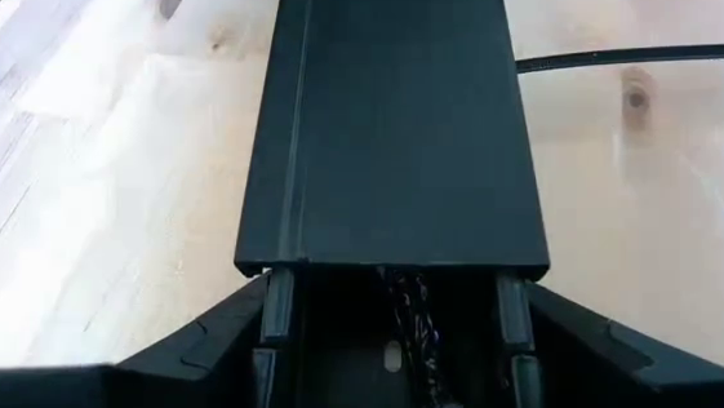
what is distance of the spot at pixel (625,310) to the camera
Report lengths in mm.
111 mm
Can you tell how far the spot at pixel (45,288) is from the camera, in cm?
12.6 cm
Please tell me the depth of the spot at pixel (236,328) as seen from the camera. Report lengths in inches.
2.7 in
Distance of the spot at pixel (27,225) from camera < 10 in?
yes
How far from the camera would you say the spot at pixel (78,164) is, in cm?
14.8 cm
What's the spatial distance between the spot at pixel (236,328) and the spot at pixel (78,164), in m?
0.118 m
